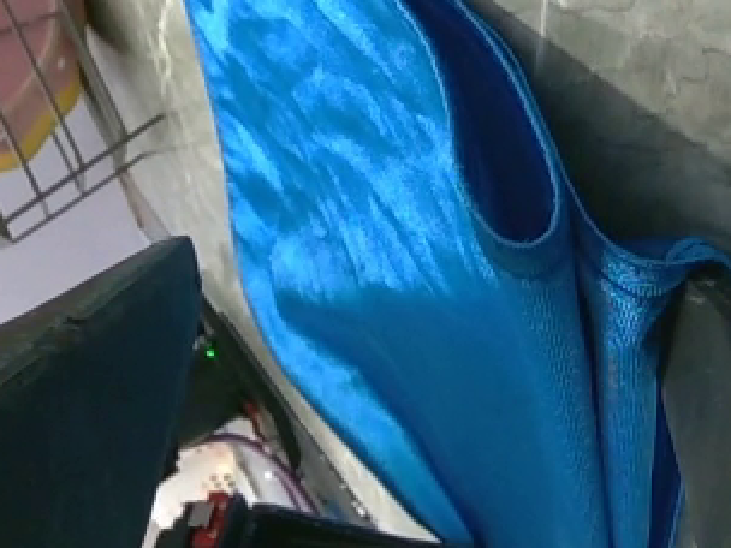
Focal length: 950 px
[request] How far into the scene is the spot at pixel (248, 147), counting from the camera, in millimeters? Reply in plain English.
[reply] From where the picture was taken, the spot at pixel (248, 147) is about 344 millimeters away.
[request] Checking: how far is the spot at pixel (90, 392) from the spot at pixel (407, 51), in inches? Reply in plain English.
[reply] Between the spot at pixel (90, 392) and the spot at pixel (407, 51), the distance is 4.0 inches.
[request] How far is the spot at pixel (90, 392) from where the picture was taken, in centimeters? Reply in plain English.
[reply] Measured from the camera, the spot at pixel (90, 392) is 11.3 centimeters away.
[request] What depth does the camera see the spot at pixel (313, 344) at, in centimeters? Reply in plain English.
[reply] The z-distance from the camera to the spot at pixel (313, 344) is 36.9 centimeters.
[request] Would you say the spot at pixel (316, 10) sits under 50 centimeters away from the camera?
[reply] Yes
